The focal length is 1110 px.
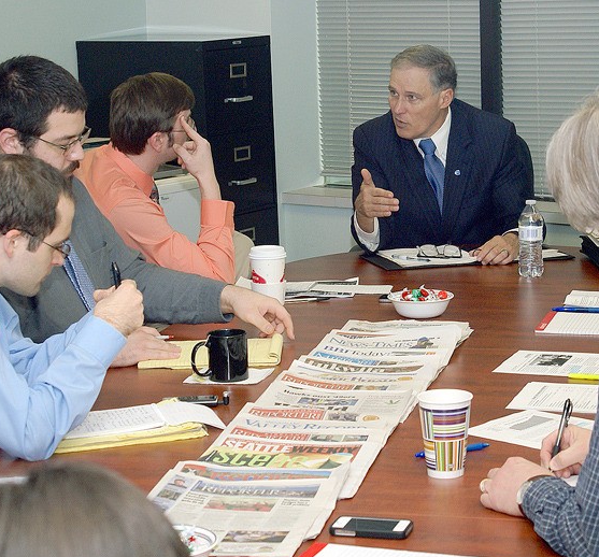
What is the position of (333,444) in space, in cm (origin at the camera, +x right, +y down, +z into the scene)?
(6, 28, 186)

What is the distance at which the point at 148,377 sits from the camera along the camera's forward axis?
2379mm

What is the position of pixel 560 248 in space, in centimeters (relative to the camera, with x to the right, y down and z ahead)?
(86, -10, 366)

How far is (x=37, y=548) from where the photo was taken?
64 centimetres

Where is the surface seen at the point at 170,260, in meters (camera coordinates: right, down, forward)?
(-0.39, -0.05, 3.33)

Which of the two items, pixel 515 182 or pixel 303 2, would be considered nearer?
pixel 515 182

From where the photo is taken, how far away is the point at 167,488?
171cm

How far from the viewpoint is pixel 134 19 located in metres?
5.38

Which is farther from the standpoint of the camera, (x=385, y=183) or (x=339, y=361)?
(x=385, y=183)

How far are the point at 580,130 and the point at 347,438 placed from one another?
656 millimetres

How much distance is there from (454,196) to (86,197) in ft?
4.81

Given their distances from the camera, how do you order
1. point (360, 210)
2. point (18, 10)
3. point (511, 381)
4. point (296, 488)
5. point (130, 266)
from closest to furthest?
point (296, 488) < point (511, 381) < point (130, 266) < point (360, 210) < point (18, 10)

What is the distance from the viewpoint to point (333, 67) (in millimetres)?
5488

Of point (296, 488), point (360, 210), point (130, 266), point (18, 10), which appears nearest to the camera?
point (296, 488)

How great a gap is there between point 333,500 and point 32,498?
1.00 m

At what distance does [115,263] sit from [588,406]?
3.95ft

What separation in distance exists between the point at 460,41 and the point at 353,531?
391 cm

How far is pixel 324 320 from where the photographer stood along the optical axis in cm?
280

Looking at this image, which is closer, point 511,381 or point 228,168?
point 511,381

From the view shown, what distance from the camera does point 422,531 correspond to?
155cm

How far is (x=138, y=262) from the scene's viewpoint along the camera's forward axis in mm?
3006

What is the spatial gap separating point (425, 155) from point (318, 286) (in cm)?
104

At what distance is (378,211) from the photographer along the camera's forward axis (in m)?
3.68
